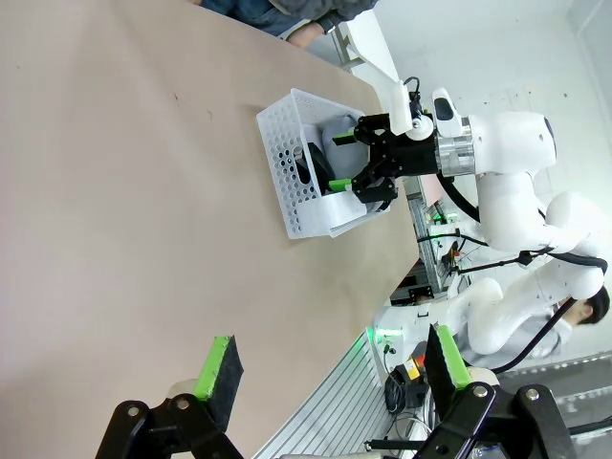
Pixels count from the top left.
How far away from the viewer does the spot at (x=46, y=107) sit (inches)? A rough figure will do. 9 in
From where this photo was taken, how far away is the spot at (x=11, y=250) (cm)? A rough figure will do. 19 cm
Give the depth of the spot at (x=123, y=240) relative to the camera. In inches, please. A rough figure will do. 11 in
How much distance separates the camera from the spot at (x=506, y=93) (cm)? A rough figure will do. 236 cm
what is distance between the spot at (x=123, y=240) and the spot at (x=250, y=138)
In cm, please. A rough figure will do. 25 cm
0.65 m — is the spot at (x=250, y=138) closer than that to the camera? yes
